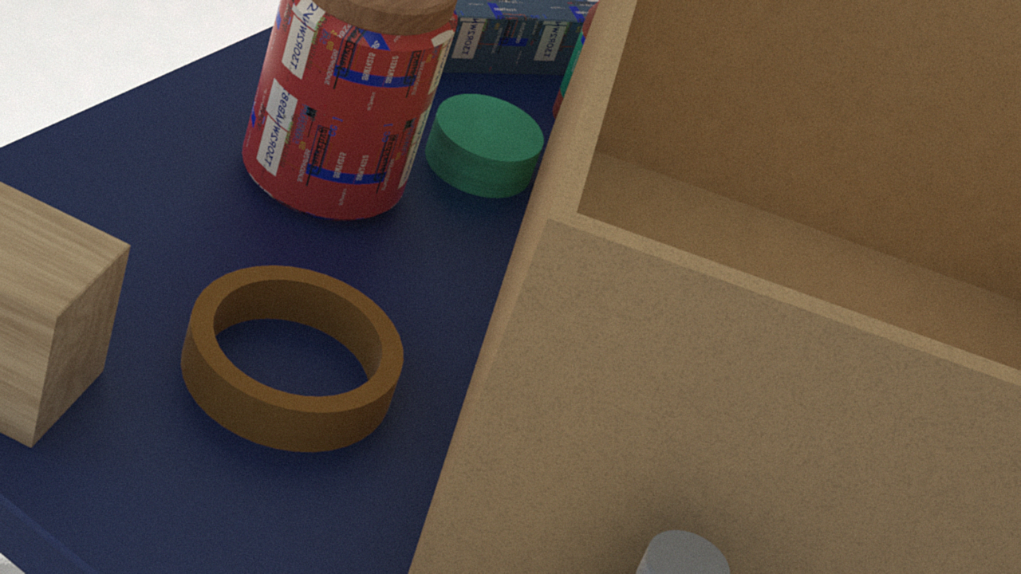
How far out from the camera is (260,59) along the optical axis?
1.077m

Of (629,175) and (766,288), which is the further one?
(629,175)

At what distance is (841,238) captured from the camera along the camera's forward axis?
43.34 inches

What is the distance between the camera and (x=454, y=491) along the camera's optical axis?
0.731m

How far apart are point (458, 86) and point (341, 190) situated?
16.9 cm

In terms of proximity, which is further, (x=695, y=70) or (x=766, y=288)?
(x=695, y=70)

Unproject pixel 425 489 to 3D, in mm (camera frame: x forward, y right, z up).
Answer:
(859, -37, -88)

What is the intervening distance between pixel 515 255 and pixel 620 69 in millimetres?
192

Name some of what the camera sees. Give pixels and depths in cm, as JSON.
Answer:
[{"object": "cylinder", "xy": [483, 145], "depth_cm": 103.1}]

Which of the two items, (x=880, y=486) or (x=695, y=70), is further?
(x=695, y=70)

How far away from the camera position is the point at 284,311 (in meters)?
0.915

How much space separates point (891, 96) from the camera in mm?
1045

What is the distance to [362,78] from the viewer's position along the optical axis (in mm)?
926

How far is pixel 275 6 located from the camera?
2739 mm

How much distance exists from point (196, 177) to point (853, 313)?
42.2 cm

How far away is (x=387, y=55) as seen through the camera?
36.19 inches

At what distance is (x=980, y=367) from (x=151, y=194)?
0.453m

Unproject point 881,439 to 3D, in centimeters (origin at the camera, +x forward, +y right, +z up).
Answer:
(68.1, 12.7, -5.2)
